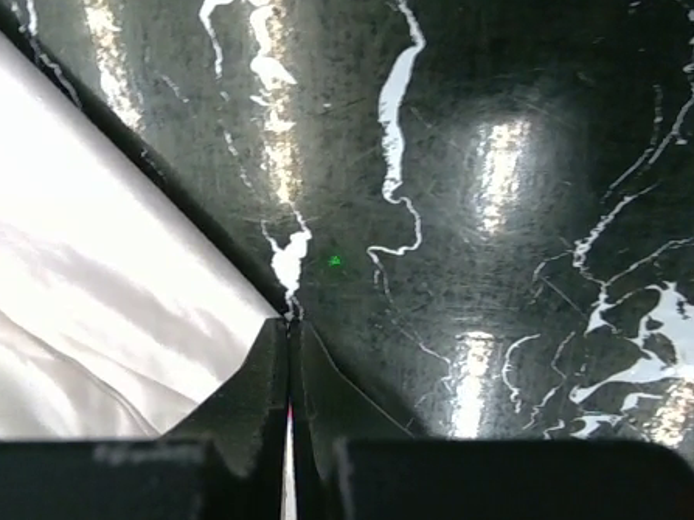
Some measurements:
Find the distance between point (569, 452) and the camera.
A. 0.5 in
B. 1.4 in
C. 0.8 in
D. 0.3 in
B
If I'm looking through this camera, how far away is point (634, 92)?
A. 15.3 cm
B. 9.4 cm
A
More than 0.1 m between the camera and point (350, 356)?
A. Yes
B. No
A
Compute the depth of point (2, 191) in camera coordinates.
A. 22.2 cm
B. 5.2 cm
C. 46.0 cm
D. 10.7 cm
A
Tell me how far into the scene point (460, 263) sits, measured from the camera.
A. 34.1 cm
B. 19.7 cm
B
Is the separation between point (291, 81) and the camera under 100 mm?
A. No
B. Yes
A
